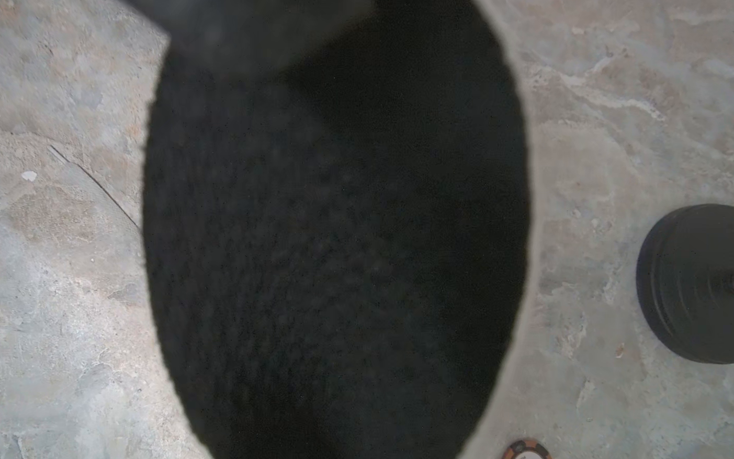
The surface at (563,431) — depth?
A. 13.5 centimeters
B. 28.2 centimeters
B.
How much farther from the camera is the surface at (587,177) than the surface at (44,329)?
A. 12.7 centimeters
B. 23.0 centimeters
A.
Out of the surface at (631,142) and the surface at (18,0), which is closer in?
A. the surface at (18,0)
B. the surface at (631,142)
A.
